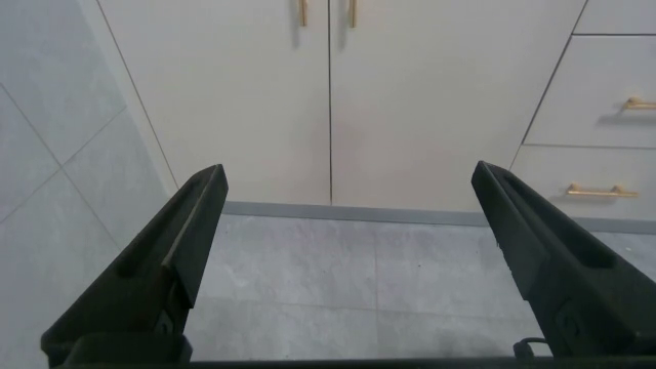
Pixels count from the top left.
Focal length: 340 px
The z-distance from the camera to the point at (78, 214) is 0.61 metres.
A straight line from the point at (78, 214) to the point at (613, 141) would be 1.11 metres long.
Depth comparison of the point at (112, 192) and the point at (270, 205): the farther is the point at (270, 205).
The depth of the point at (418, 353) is 0.75 metres.
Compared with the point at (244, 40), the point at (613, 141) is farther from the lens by 0.11 metres.
